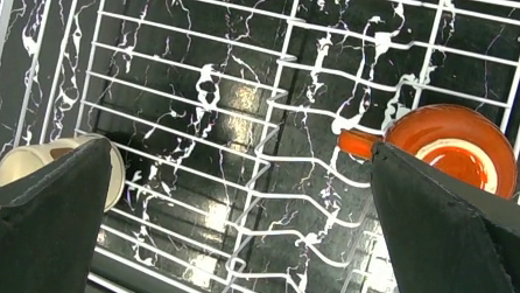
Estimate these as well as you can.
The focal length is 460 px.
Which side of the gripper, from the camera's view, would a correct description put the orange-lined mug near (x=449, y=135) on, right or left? right
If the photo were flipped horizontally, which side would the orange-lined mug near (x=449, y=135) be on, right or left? left
